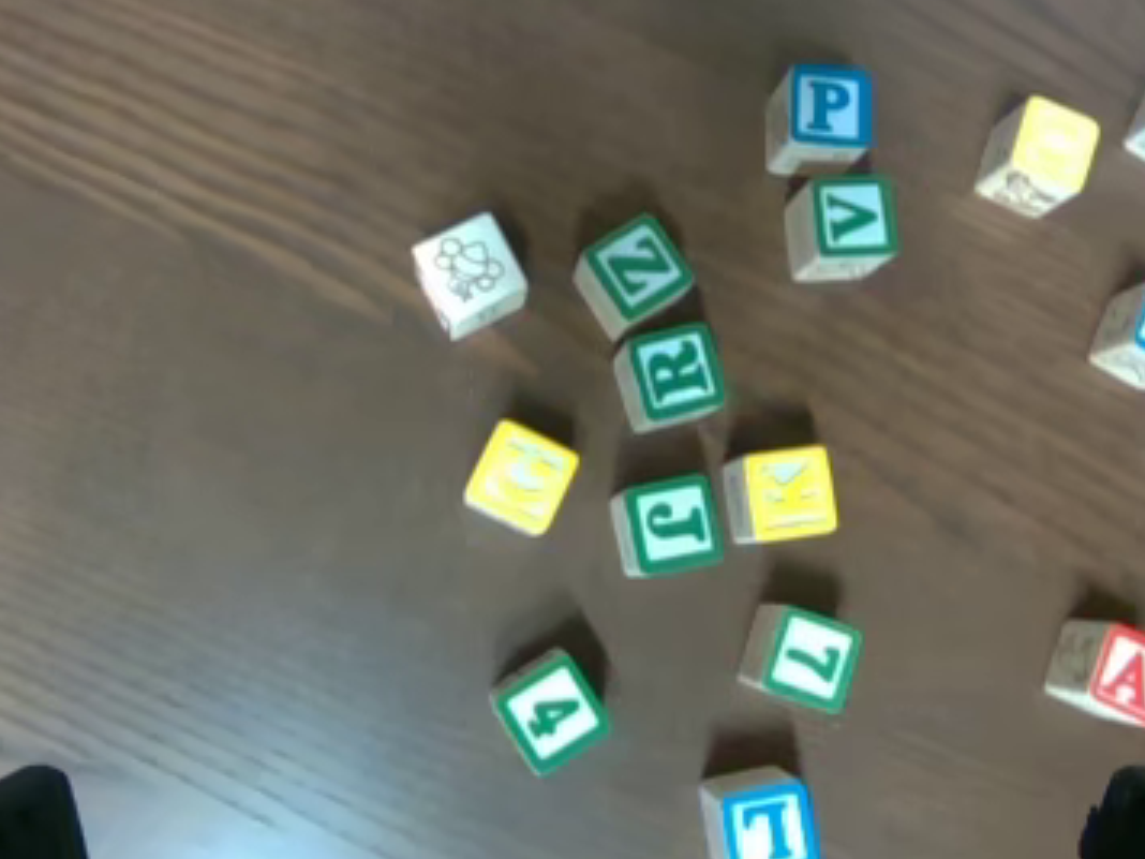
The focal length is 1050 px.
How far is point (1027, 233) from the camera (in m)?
0.42
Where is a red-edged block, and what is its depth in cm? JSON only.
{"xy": [1117, 667], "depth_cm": 37.0}
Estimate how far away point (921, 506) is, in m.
0.40
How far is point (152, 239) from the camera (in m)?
0.38
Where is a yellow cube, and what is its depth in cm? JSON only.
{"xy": [522, 474], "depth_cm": 35.2}
